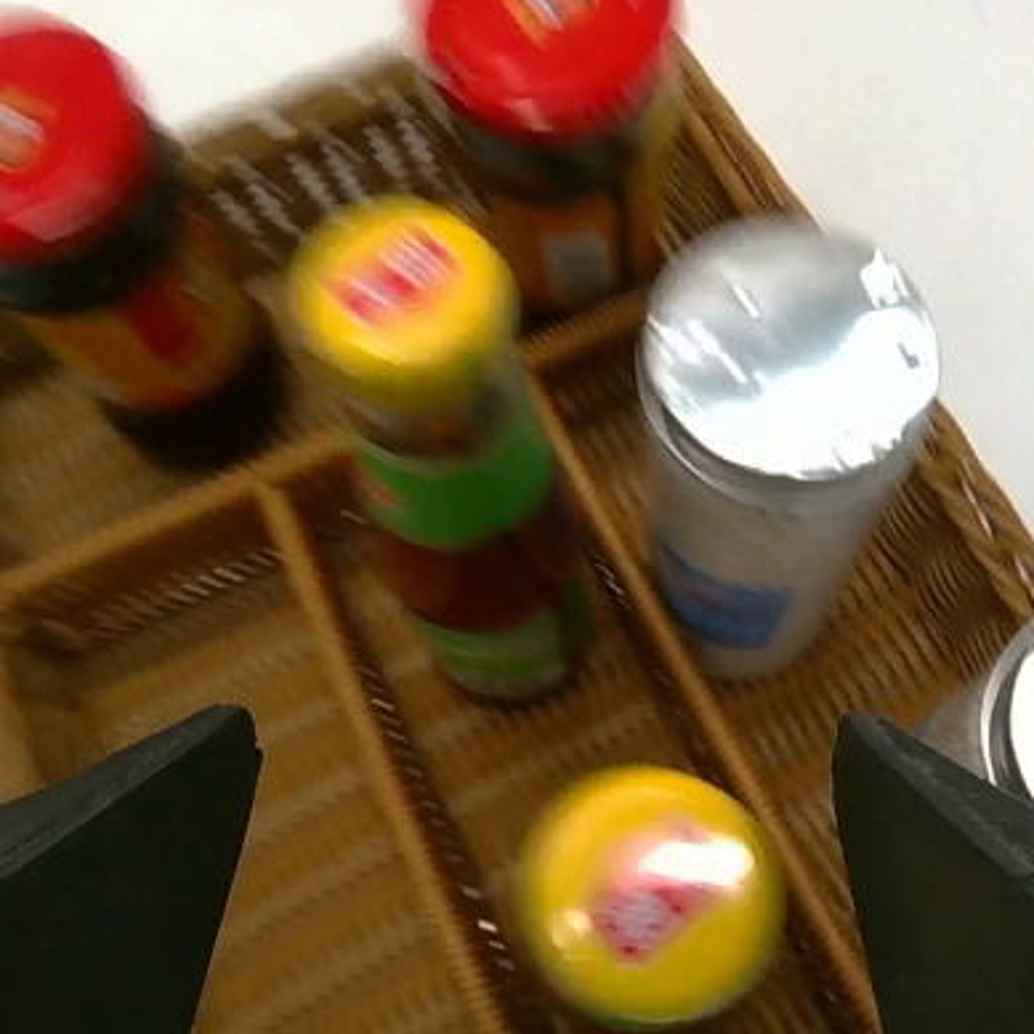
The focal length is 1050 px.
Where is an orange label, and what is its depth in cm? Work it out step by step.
Location: (155, 349)
Opposite edges: (80, 377), (234, 282)
Span in the image = sqrt((234 - 80)^2 + (377 - 282)^2) = 181 px
Actual span ≈ 5.4 cm
Depth = focal length * actual span / span in the image = 1050 * 5.4 / 181 = 31.3 cm
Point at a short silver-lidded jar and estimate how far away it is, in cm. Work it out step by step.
Location: (788, 354)
Opposite edges: (652, 447), (915, 447)
Span in the image = 915 - 652 = 263 px
Actual span ≈ 5.3 cm
Depth = focal length * actual span / span in the image = 1050 * 5.3 / 263 = 21.2 cm
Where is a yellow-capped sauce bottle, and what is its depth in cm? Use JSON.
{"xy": [402, 296], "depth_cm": 16.7}
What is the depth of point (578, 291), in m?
0.323
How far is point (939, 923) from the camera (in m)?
0.104
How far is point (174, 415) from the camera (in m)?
0.334
